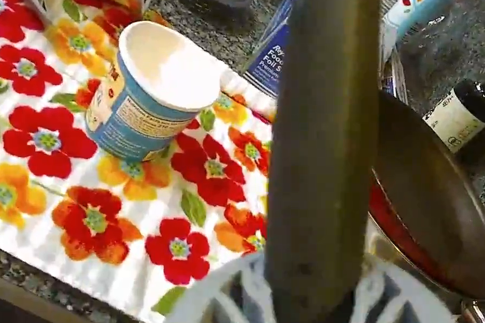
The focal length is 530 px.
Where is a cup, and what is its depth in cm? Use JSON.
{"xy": [135, 104], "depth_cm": 38.7}
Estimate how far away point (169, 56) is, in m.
0.442
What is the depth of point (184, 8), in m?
0.671
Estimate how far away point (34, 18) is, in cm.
46.9
